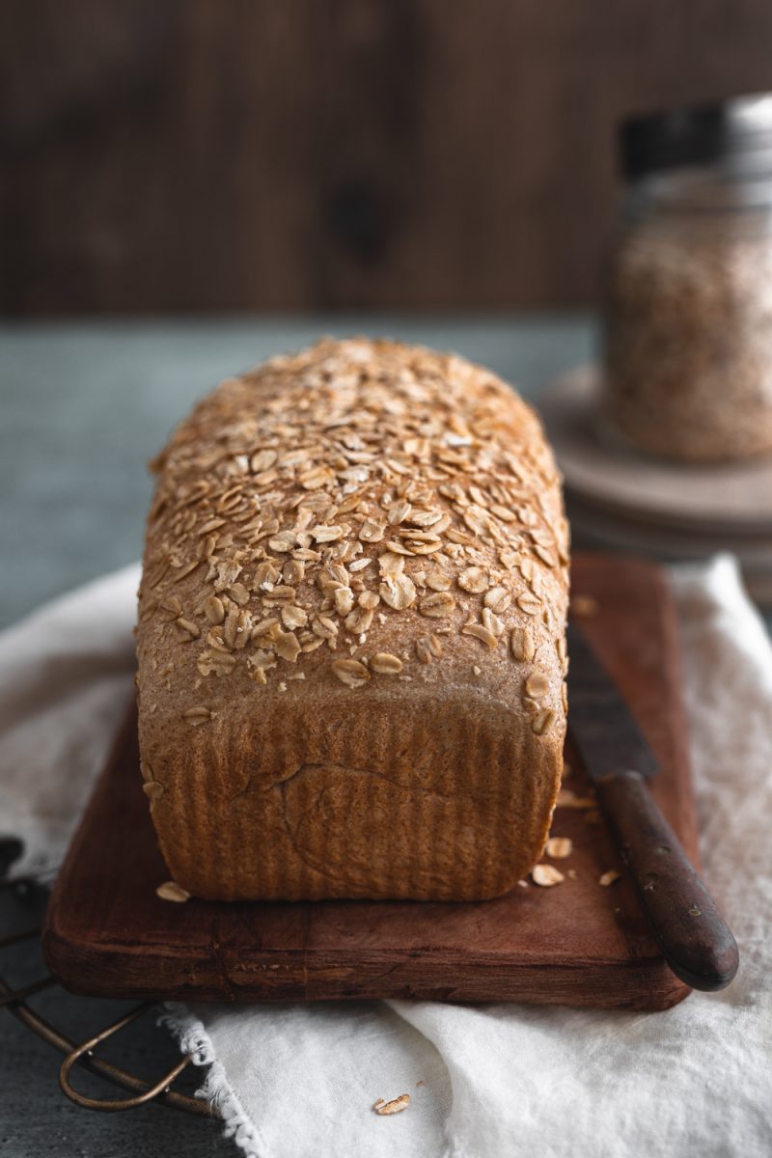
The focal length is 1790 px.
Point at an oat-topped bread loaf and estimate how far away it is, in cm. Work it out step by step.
Pixel: (352, 631)
Opposite edges: (338, 896), (371, 344)
Span in the image = sqrt((371 - 338)^2 + (896 - 344)^2) = 553 px
Real span: about 15.1 cm
Depth = focal length * real span / span in the image = 1790 * 15.1 / 553 = 48.9 cm
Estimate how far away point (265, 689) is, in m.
0.473
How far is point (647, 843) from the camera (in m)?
0.497
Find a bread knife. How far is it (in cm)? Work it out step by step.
Pixel: (645, 824)
Opposite edges: (568, 626), (714, 988)
Span in the image = sqrt((714 - 568)^2 + (988 - 626)^2) = 390 px
Real span: about 11.0 cm
Depth = focal length * real span / span in the image = 1790 * 11.0 / 390 = 50.5 cm
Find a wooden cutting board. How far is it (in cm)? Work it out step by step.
Pixel: (395, 936)
Opposite edges: (57, 973), (691, 801)
Span in the image = sqrt((691 - 57)^2 + (973 - 801)^2) = 657 px
Real span: about 18.0 cm
Depth = focal length * real span / span in the image = 1790 * 18.0 / 657 = 49.0 cm
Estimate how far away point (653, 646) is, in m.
0.628
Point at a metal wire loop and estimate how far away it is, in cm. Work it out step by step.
Pixel: (109, 1100)
Opposite edges: (59, 1079), (189, 1058)
Span in the image = sqrt((189 - 59)^2 + (1079 - 1058)^2) = 132 px
Real span: about 3.3 cm
Depth = focal length * real span / span in the image = 1790 * 3.3 / 132 = 44.8 cm
